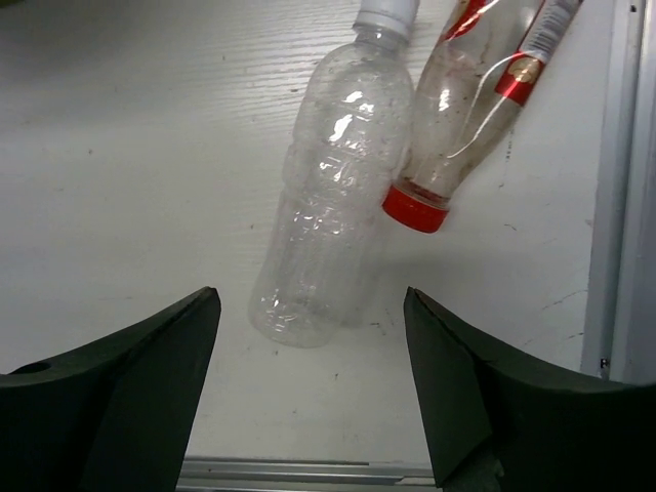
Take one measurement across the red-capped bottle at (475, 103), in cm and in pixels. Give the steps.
True span ~ 5.6 cm
Opposite edges: (422, 74), (512, 123)
Span in pixels = sqrt((512 - 422)**2 + (123 - 74)**2) = 102 px
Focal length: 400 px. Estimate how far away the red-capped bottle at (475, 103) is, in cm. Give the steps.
Depth = focal length * true span / span in pixels = 400 * 5.6 / 102 = 22.0 cm
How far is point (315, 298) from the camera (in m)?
0.288
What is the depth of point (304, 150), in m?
0.234
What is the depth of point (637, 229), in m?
0.259
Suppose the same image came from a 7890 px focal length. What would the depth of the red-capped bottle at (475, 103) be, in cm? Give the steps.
Depth = focal length * true span / span in pixels = 7890 * 5.6 / 102 = 433.2 cm
